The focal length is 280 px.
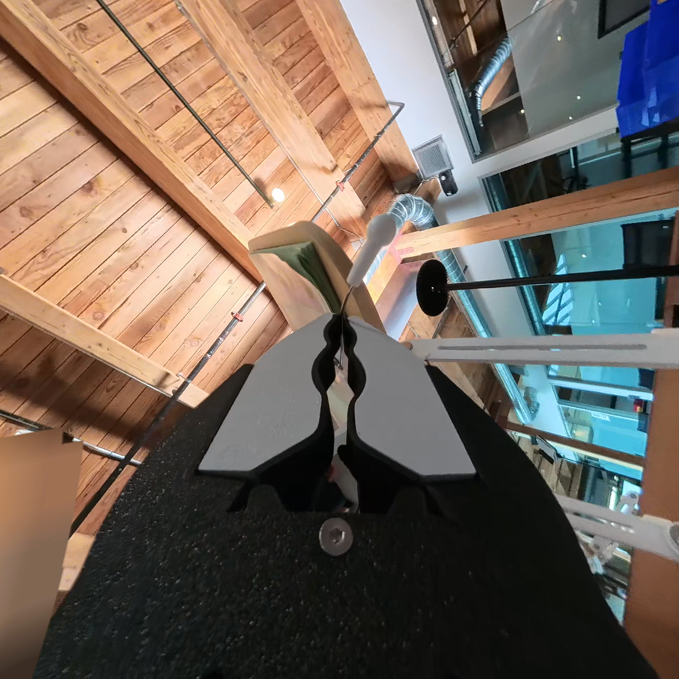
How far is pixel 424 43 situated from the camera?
8.930 ft

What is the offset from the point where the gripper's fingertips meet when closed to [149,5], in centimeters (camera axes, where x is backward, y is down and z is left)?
(-198.3, -248.4, 141.9)

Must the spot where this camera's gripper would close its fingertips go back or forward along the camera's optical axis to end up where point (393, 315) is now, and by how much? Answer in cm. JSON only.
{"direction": "forward", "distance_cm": 266.1}

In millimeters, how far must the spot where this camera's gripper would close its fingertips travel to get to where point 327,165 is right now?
3175

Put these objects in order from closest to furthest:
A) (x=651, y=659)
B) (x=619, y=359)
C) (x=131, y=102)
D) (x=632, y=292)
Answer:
(x=619, y=359) → (x=651, y=659) → (x=131, y=102) → (x=632, y=292)

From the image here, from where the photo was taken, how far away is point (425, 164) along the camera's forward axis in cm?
358.4

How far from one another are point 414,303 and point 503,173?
2164mm

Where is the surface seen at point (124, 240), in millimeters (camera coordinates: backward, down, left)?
(-2132, -740, 1611)

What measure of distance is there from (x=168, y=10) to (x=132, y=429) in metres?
3.264

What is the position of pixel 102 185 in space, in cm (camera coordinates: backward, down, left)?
(-203.1, -109.8, 168.8)

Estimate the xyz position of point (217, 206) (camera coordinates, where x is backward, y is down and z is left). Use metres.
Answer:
(-2.177, -1.015, 0.931)

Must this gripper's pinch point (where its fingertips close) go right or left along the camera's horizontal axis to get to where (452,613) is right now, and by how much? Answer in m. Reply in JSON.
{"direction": "right", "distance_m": 0.016}

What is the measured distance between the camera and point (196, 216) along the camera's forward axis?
91.07 inches

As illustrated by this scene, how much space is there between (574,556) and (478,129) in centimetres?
423.4

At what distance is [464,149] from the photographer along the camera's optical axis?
327.4 cm

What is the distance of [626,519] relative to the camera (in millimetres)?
187

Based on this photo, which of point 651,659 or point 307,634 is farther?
point 651,659

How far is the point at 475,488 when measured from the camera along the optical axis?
0.061 meters

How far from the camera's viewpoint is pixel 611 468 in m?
4.852

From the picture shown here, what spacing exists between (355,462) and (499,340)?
0.420 ft

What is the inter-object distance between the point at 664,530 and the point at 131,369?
2384 millimetres

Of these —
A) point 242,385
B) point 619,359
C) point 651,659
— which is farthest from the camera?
point 651,659

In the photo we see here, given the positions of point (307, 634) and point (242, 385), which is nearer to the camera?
point (307, 634)

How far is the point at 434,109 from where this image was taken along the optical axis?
3.099 meters

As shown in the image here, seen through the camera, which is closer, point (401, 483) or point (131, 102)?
point (401, 483)

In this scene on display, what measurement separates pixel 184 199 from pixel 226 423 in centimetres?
264.6

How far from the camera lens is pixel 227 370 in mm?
2678
